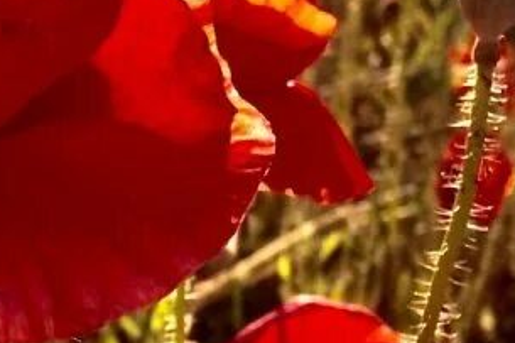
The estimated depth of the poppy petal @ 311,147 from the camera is 27.2 centimetres.
